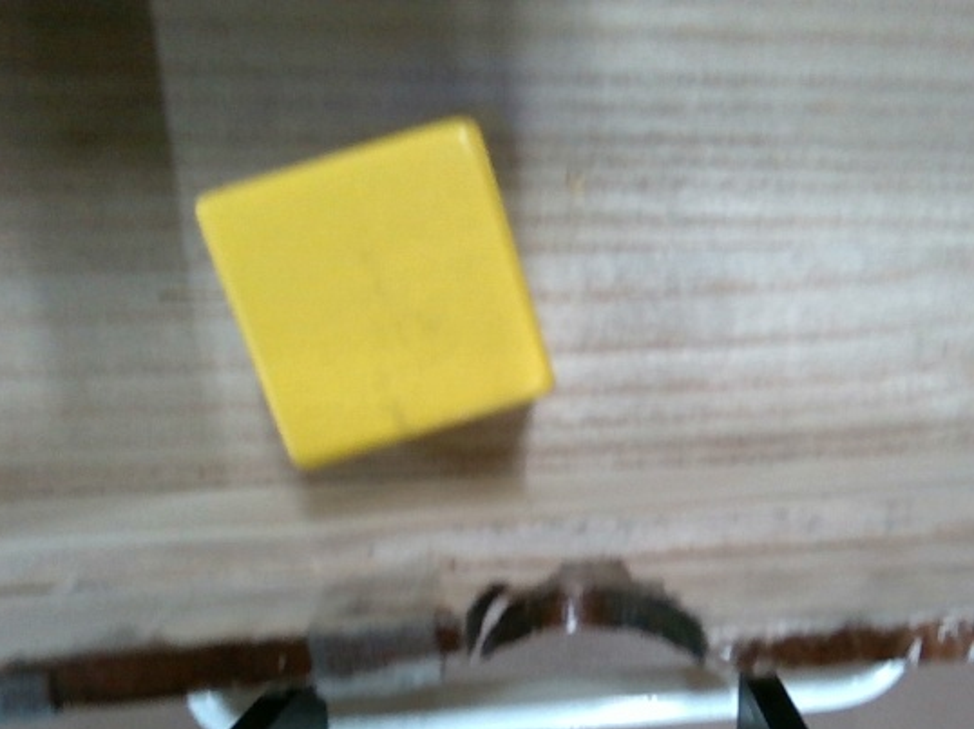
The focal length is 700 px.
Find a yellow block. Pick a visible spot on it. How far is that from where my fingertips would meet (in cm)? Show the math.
Where the fingertips would meet: pixel (531, 707), depth ≈ 16.4 cm
Yellow block: pixel (366, 261), depth ≈ 11.5 cm
Ahead = object depth − fingertip depth = 11.5 − 16.4 = -4.9 cm
Right of the fingertips ≈ -2.4 cm
Down from the fingertips ≈ -9.2 cm
Distance = √(ahead² + right² + down²) = √((-4.9)² + (-2.4)² + (-9.2)²) = 10.7 cm
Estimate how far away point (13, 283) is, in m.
0.155
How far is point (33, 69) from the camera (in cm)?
14.8
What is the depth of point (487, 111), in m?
0.159
